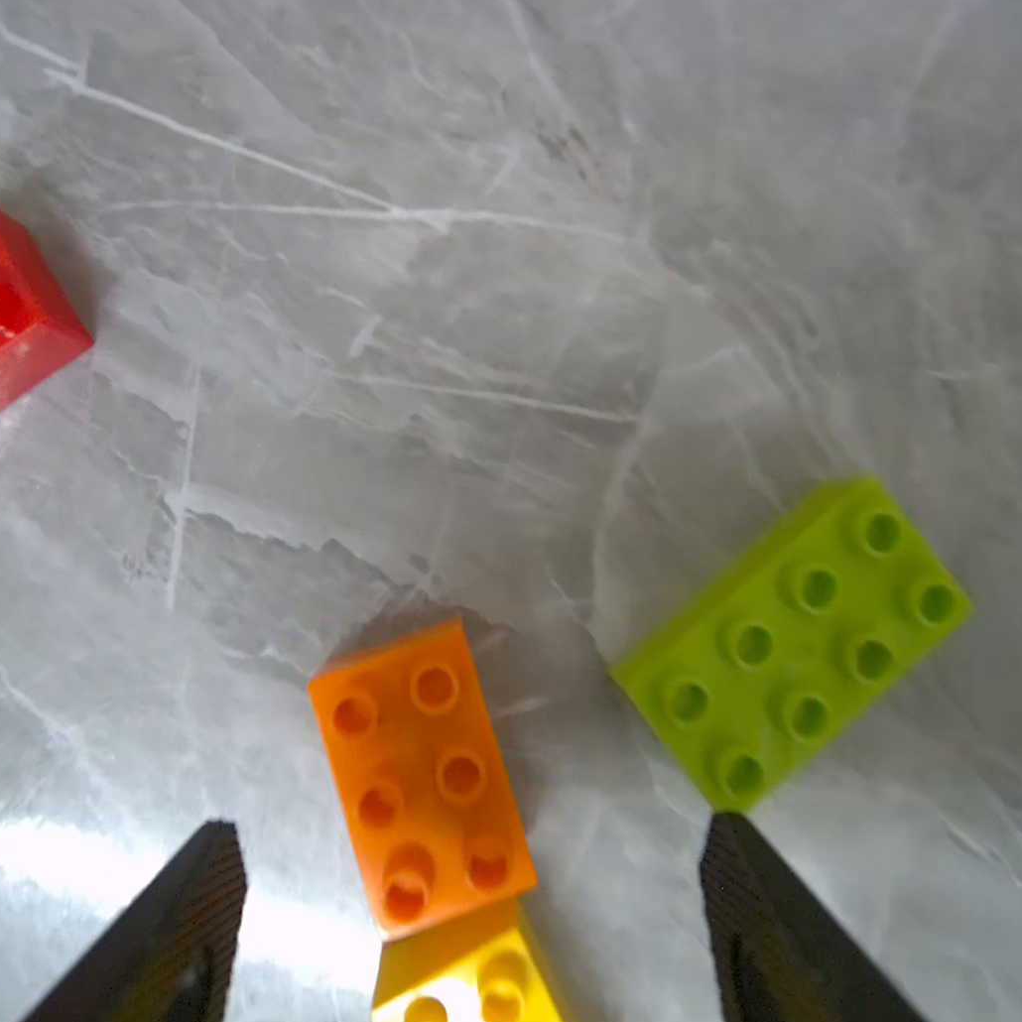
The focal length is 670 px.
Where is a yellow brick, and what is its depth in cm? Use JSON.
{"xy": [471, 1016], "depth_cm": 12.8}
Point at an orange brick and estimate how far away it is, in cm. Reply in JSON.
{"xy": [412, 743], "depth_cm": 13.0}
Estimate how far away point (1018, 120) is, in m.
0.16
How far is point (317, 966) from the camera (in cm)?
14.5
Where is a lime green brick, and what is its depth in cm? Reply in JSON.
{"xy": [769, 665], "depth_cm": 12.9}
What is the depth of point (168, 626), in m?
0.15
